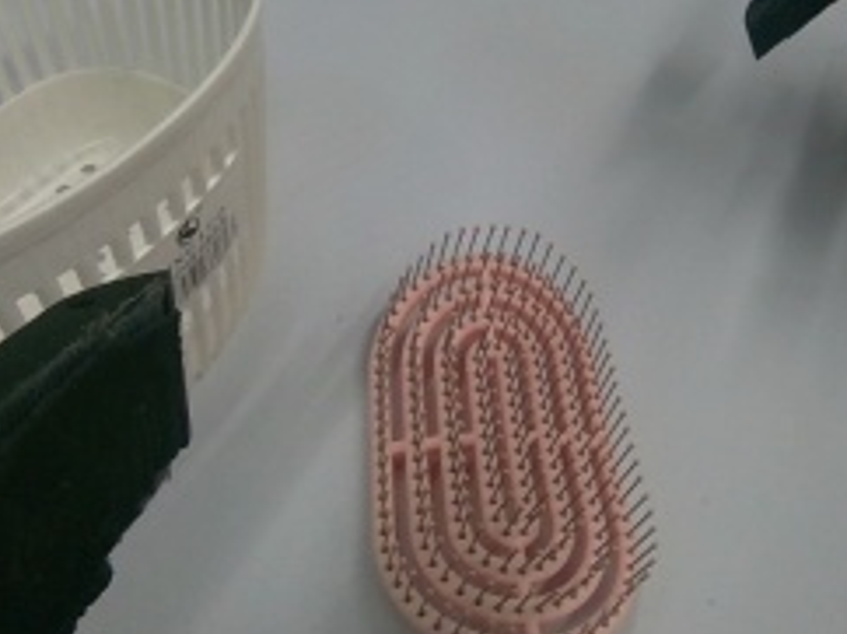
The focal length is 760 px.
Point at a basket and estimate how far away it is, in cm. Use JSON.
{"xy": [5, 99], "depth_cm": 23.9}
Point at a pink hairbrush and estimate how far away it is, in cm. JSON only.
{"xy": [516, 548], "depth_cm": 19.7}
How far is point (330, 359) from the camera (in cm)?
24.2
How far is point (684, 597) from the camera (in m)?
0.211
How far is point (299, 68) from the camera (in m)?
0.334
